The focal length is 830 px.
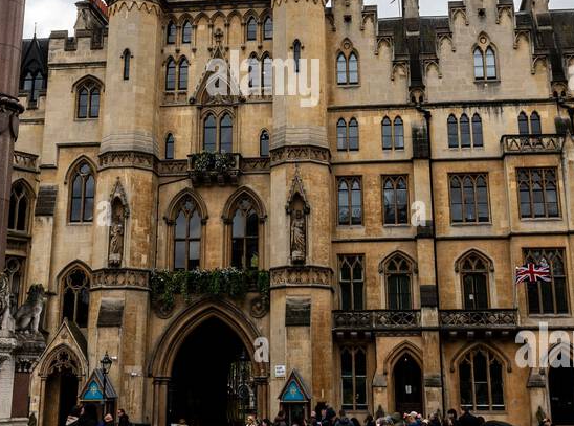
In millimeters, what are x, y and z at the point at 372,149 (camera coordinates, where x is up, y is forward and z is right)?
(2909, 37465, 3822)

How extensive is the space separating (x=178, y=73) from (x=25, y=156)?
8337 mm

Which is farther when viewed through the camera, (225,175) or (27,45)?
(27,45)

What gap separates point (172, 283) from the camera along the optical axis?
35.4 m

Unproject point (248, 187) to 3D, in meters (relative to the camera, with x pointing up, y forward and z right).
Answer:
(1.15, 36.76, -1.70)

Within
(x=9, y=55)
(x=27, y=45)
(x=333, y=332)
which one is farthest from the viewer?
(x=27, y=45)

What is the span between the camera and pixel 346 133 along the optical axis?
37.7 meters

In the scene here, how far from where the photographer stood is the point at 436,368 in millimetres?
34383

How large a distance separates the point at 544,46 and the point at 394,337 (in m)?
15.2

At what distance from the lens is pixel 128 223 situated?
35.2 m

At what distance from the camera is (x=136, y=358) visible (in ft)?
113

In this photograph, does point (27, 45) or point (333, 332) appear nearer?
point (333, 332)

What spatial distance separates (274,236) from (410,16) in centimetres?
1520

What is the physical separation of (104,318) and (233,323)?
5305 millimetres

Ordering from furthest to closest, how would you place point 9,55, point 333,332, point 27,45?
point 27,45 > point 333,332 > point 9,55

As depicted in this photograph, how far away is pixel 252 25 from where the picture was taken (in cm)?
3808

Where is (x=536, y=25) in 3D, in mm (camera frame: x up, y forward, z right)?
(9014, 39617, 11973)

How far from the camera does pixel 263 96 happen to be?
37575 mm

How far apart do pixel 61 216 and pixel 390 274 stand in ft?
49.0

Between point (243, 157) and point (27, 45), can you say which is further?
point (27, 45)

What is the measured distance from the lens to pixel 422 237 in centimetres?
3607

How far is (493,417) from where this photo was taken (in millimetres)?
35395

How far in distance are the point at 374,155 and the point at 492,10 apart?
28.6ft
